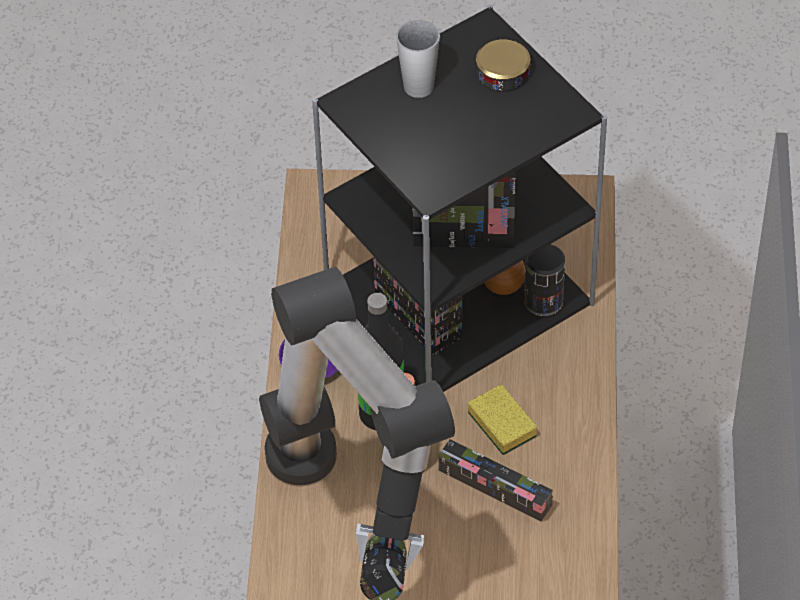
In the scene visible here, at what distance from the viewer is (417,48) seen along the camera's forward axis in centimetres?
396.8

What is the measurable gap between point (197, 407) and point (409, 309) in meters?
1.06

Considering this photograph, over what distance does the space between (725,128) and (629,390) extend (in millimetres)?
754

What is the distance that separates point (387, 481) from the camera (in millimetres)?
3716

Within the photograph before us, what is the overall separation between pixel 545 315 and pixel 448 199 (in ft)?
1.65

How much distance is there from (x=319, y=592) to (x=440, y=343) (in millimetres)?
501

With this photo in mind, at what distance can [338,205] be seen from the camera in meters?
4.16

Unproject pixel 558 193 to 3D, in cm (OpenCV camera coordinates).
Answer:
(25.9, -17.4, 416.3)

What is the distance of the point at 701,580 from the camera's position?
4.92 m

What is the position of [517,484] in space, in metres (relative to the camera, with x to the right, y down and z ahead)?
(0.187, 0.294, 4.050)

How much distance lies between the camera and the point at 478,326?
4291 mm

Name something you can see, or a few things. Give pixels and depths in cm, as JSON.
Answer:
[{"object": "can", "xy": [503, 65], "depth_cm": 397.6}, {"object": "jar", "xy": [383, 568], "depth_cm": 372.8}]

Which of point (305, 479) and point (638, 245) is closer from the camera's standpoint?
point (305, 479)

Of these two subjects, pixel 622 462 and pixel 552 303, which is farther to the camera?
pixel 622 462

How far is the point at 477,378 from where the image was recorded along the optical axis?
166.82 inches

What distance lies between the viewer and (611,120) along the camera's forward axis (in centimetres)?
564.8

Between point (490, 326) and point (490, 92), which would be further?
point (490, 326)

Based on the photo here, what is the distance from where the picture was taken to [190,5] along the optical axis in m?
5.89
